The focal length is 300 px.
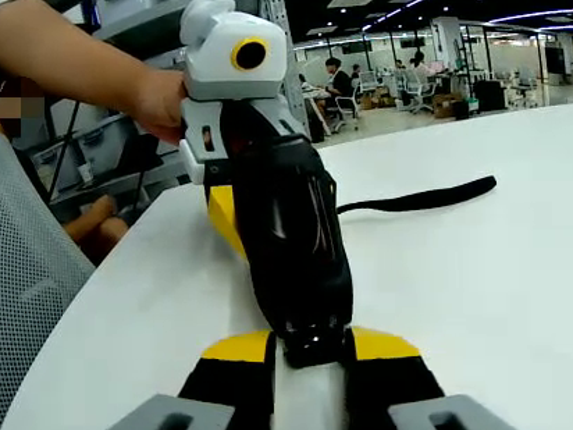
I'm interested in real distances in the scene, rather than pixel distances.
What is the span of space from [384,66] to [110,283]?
5.953 metres

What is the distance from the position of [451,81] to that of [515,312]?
5.279 meters

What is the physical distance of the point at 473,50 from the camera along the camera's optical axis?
417.5 centimetres

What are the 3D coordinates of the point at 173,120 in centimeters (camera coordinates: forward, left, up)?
(24.7, 10.5, 8.4)

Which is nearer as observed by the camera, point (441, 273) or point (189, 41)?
point (441, 273)

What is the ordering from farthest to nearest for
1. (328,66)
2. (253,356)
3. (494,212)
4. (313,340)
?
(328,66) > (494,212) > (313,340) > (253,356)

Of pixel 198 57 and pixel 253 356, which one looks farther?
pixel 198 57

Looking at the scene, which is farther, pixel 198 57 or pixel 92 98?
pixel 92 98

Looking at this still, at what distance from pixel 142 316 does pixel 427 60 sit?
20.491 ft

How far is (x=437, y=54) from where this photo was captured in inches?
178.13

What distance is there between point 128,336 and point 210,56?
196 millimetres

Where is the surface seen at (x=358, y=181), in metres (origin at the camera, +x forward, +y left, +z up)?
(0.304, -0.076, 0.035)

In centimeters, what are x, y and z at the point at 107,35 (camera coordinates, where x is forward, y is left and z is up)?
(71.8, 61.9, 57.8)

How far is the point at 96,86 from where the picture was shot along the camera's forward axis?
0.242m

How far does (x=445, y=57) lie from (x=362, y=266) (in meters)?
6.017

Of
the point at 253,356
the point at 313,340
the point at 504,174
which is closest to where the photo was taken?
the point at 253,356

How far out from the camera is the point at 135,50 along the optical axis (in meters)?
1.036

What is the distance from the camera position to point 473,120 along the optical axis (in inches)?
18.12

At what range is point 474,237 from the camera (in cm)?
16.3

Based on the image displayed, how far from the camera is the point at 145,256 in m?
0.256

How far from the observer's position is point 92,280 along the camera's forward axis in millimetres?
232

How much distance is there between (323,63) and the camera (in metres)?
5.148

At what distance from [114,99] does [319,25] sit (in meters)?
6.009
